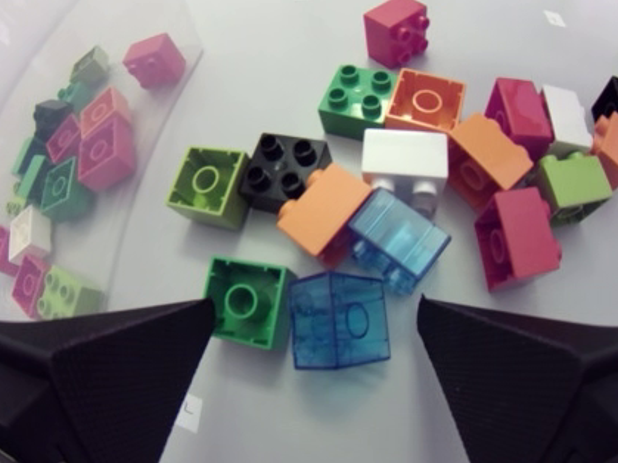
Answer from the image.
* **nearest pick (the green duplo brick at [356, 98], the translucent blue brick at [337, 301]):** the translucent blue brick
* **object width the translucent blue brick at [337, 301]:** 34 mm
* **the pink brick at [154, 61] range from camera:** 163 mm
